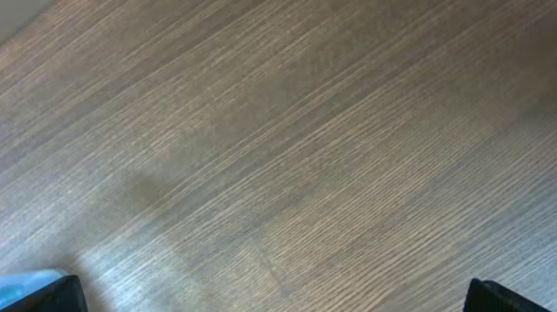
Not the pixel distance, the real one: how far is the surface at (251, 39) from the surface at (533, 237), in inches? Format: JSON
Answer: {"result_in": 11.0}
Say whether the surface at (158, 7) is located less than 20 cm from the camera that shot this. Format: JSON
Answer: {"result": false}
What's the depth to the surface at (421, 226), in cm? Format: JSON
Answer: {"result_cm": 31.1}
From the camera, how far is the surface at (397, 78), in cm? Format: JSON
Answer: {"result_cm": 32.5}
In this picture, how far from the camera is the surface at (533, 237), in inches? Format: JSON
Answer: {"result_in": 11.8}
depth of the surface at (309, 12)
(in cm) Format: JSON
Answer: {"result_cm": 34.0}
